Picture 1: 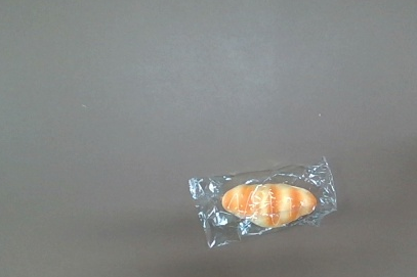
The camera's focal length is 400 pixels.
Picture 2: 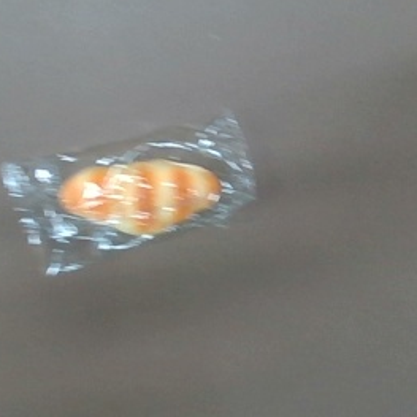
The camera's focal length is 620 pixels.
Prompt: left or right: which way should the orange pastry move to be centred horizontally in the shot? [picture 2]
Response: right

